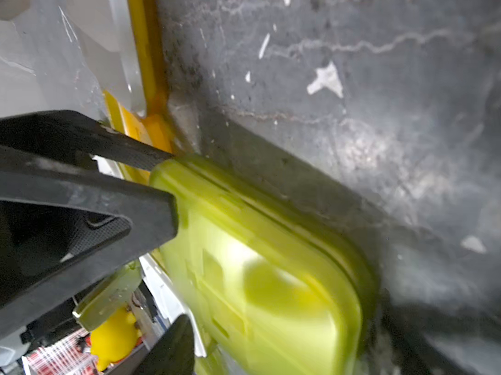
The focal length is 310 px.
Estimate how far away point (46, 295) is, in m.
0.109
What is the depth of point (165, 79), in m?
0.141
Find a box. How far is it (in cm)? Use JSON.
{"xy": [266, 282], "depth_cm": 9.4}
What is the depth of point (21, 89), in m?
0.575
